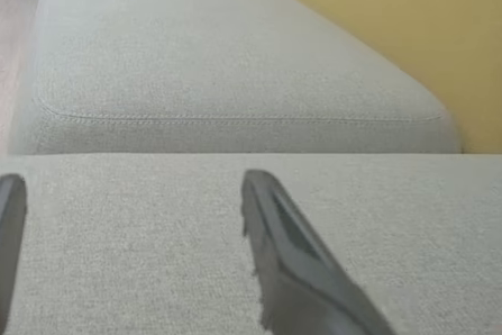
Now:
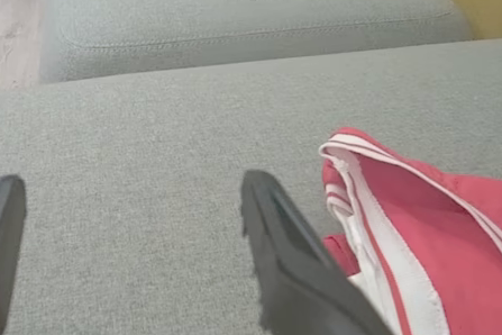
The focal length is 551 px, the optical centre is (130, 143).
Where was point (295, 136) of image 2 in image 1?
hidden
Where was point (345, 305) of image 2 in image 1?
on the gripper
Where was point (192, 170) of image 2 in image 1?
[167, 294]
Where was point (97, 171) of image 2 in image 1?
[56, 283]
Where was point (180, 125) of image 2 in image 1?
[157, 231]
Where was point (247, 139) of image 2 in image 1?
[232, 259]
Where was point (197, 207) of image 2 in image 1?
out of view
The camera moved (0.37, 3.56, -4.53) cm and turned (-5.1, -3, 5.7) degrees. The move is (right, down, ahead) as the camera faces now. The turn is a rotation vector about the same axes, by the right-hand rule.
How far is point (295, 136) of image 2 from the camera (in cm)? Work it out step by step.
Same point in image 1: hidden, so can't triangulate
Estimated depth ≈ 37.5 cm
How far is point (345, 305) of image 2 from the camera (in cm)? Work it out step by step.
Same point in image 1: it moves with the camera, so can't triangulate
Estimated depth ≈ 7.3 cm
